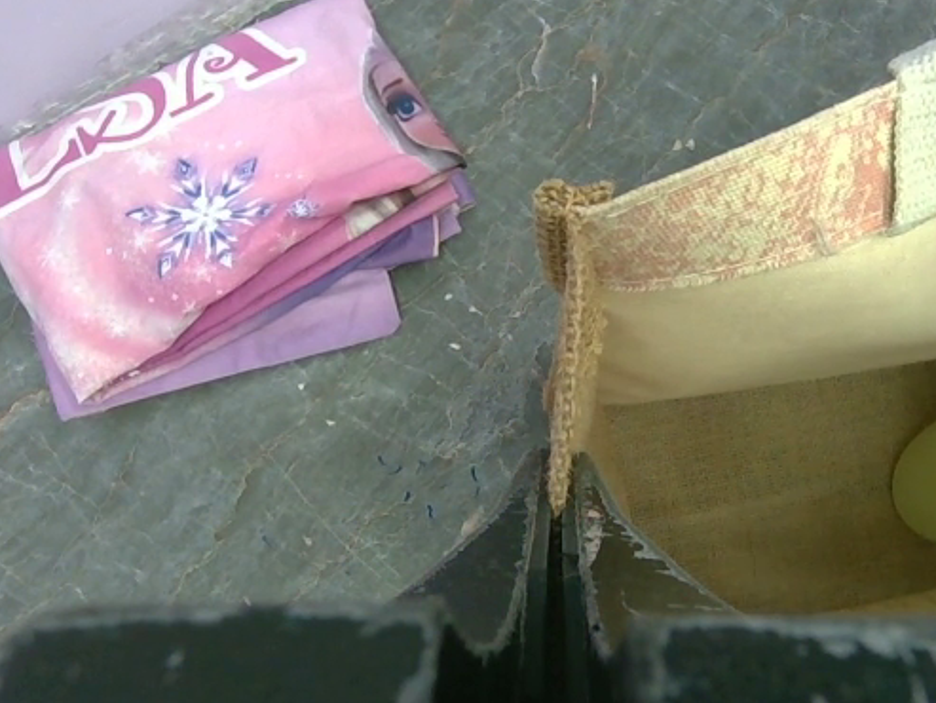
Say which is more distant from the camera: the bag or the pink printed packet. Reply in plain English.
When the bag and the pink printed packet are compared by camera distance, the farther is the pink printed packet.

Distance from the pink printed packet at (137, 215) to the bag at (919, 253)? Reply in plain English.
The bag at (919, 253) and the pink printed packet at (137, 215) are 34.1 centimeters apart.

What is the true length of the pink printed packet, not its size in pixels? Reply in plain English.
Physically, the pink printed packet is about 21.2 centimeters in length.

